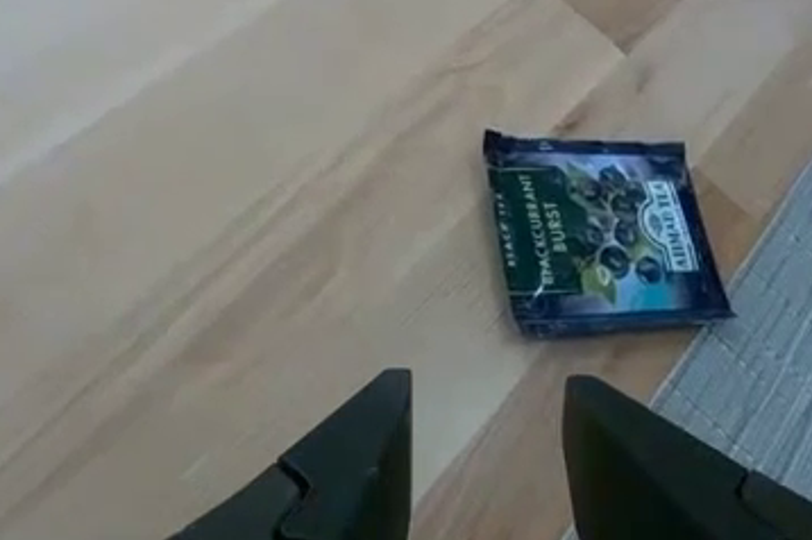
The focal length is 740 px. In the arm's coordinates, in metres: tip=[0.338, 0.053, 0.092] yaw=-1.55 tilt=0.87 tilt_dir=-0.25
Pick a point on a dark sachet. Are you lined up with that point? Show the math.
Dark sachet: at (604, 230)
Going straight down, the gripper lands at: (374, 512)
Gap right in the picture ≈ 0.066 m
Gap up in the picture ≈ 0.086 m
Picture right, in the arm's axes = (cos(yaw), sin(yaw)) = (cos(-1.55), sin(-1.55)) = (0.021, -1.000)
Picture up, in the arm's axes = (-sin(yaw), cos(yaw)) = (1.000, 0.021)
Move = gap right · picture right + gap up · picture up = 0.066 · (0.021, -1.000) + 0.086 · (1.000, 0.021) = (0.087, -0.064) m
Target = tip + move = (0.338, 0.053) + (0.087, -0.064) = (0.425, -0.011) m
Distance to move = √(0.087² + (-0.064)²) = 0.108 m
Lined up (within 0.02 m)? 0.108 ≥ 0.02, so no
